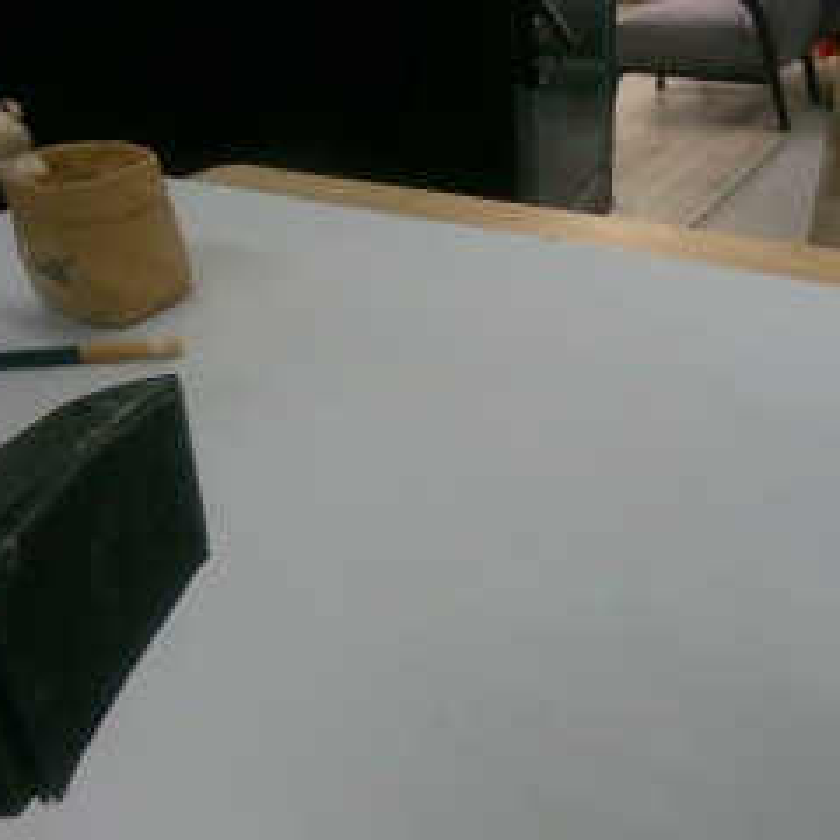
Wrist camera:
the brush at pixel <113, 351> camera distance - 36.6 cm
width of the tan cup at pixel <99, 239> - 7.9 cm
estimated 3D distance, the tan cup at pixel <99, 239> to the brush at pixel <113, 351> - 5.7 cm
